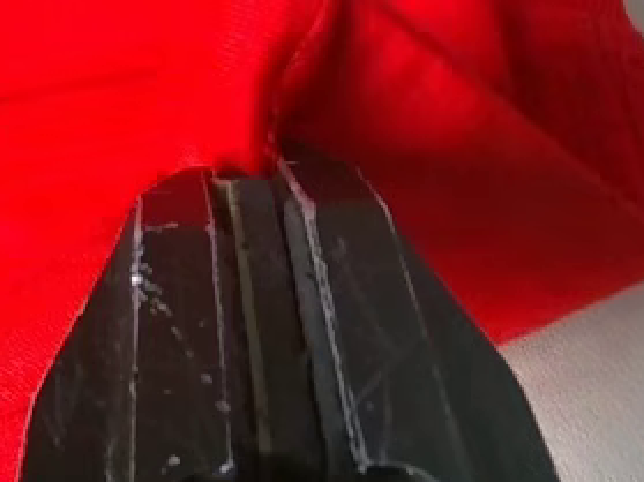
Prompt: What's the spatial distance between the point at (28, 79) and the point at (571, 187), in inches? Return JSON.
Response: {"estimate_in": 3.8}

Prompt: Depth of the point at (617, 201) from the viewer, in inches? Return JSON.
Response: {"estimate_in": 4.4}

Prompt: camera to the point at (28, 79) distance pls
Answer in inches. Return JSON.
Response: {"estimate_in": 6.2}

Prompt: Camera-to-point at (418, 65) range, in inches? Return JSON.
Response: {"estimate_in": 4.4}

Prompt: For my depth test, please say which of the point at (562, 342) and the point at (100, 317) is the farther object. Return JSON.
Response: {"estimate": "point at (562, 342)"}

Prompt: How far back from the lens is the point at (437, 84), in inches? Return JSON.
Response: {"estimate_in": 4.4}

